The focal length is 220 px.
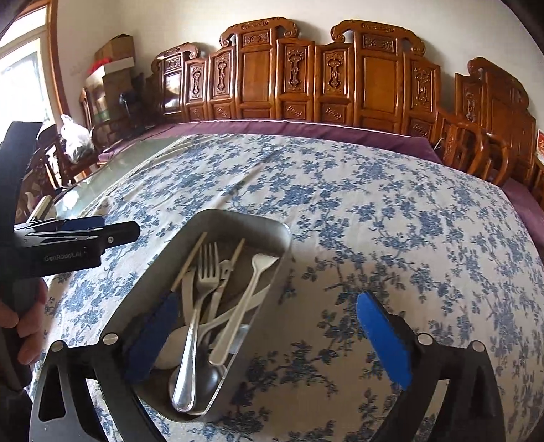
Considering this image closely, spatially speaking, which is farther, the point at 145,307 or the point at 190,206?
the point at 190,206

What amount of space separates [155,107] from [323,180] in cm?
173.6

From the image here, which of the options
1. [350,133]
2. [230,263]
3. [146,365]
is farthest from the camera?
[350,133]

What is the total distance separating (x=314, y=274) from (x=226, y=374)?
5.96 inches

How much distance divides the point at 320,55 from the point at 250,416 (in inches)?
53.68

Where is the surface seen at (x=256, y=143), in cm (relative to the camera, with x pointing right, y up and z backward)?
(-4.1, 20.7, -56.4)

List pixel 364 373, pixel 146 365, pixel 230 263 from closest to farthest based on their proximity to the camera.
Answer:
pixel 146 365 → pixel 364 373 → pixel 230 263

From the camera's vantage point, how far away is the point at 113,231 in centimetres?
14.2

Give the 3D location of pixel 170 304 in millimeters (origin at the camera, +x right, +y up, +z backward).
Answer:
(-52, -42, -98)

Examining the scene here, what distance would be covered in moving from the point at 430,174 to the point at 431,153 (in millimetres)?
527

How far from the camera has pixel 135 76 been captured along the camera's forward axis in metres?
1.359

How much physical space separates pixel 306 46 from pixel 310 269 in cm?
123.9

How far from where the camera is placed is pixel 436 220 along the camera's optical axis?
0.293m

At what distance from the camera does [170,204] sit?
372mm

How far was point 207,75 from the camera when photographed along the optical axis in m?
1.202

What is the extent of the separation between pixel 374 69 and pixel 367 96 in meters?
0.168

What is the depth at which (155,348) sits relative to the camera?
3.04 inches

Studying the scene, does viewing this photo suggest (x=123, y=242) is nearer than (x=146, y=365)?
No

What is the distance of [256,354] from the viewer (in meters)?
0.173

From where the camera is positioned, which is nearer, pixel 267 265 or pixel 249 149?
pixel 267 265

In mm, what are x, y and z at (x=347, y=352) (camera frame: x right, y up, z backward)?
(71, -120, -168)

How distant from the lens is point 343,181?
0.388 m

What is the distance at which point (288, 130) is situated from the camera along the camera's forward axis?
3.187ft
